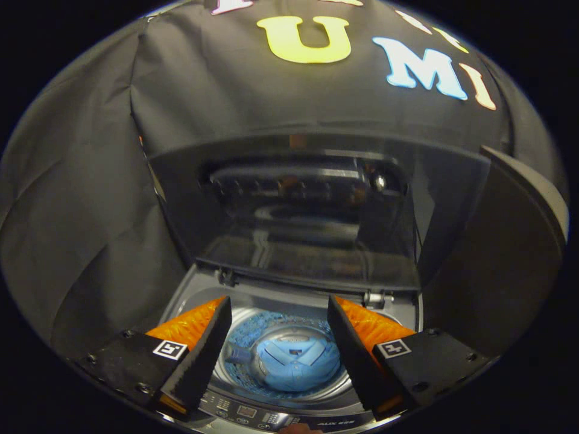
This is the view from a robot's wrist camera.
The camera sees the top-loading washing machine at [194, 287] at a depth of 27.5 cm.
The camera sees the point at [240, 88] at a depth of 46.6 cm.
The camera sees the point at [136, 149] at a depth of 46.8 cm.
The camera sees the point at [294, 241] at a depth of 20.9 cm.
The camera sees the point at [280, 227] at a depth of 19.7 cm.
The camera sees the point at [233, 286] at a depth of 27.8 cm.
